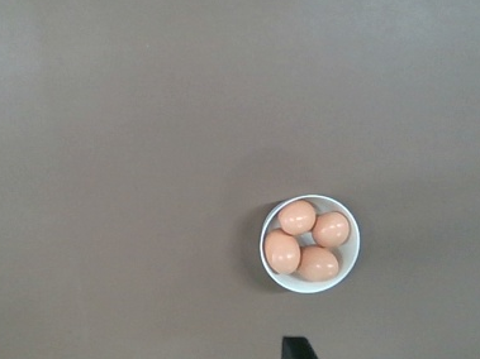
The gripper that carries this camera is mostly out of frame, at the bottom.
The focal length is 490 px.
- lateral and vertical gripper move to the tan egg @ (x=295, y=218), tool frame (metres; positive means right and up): (0.156, -0.044)
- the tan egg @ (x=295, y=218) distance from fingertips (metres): 0.432
